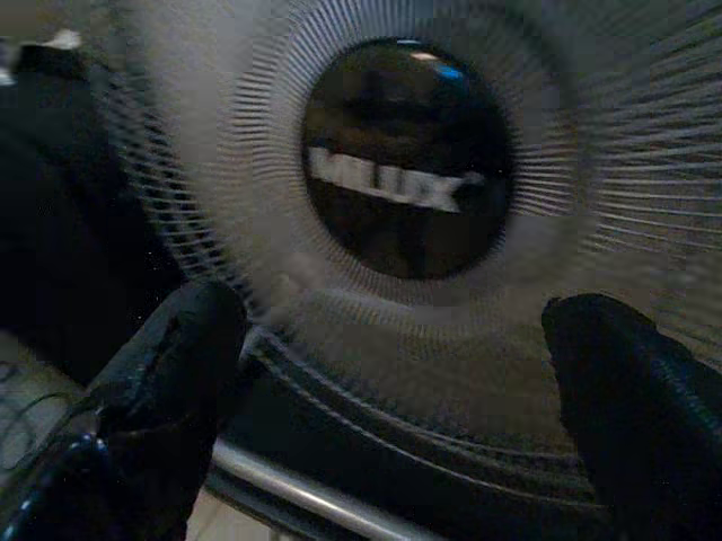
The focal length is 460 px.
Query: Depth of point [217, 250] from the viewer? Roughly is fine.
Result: around 12 inches
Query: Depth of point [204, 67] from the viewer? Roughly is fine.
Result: around 8 inches
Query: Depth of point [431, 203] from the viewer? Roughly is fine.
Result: around 6 inches
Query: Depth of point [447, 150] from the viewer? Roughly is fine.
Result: around 6 inches
